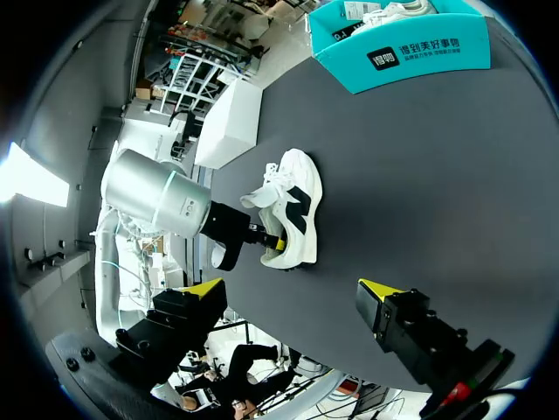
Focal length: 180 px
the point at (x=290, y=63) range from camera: 73.5 in
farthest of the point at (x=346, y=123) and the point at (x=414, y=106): the point at (x=346, y=123)
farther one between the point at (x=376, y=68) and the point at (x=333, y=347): the point at (x=333, y=347)
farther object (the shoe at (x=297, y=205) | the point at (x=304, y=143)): the point at (x=304, y=143)
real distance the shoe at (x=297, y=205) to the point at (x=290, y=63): 99.2 in
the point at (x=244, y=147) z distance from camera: 26.4 in
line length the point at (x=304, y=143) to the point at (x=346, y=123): 5.3 in
